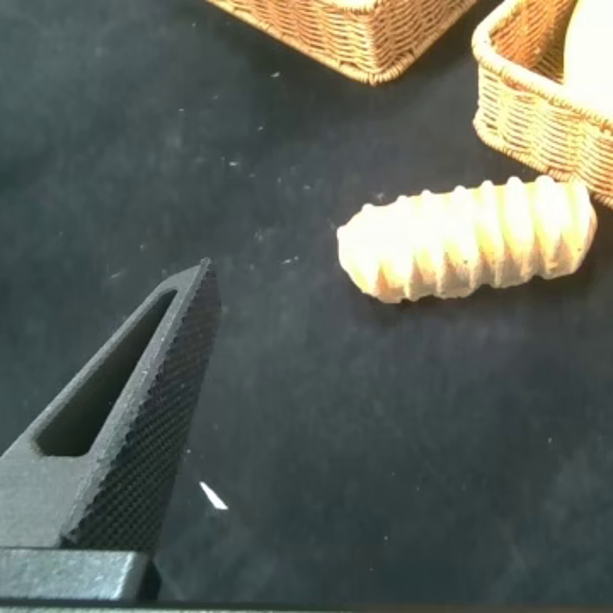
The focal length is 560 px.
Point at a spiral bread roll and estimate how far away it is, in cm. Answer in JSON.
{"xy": [433, 246], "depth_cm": 30.2}
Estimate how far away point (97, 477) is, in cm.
7.5
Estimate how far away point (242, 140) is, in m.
0.414
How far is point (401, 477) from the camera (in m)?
0.284
